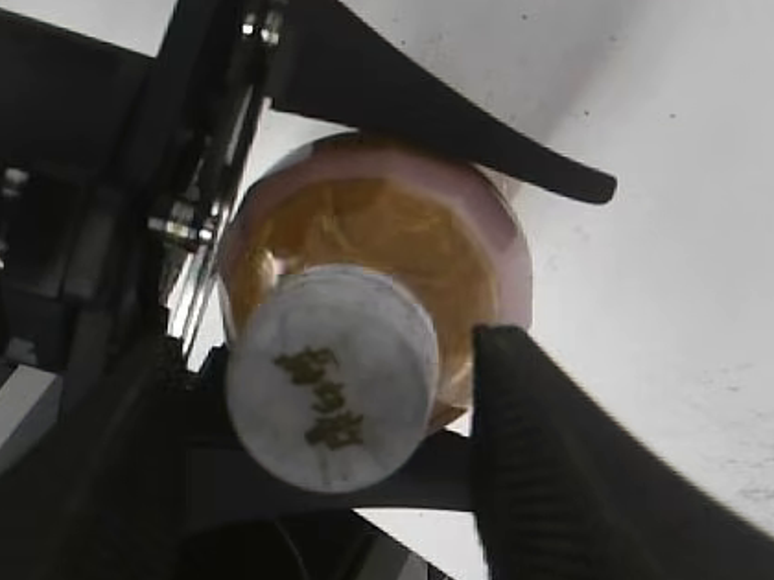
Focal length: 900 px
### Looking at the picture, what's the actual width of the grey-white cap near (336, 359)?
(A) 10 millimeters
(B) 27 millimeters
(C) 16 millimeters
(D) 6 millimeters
B

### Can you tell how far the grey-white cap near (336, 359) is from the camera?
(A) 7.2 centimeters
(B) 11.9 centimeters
B

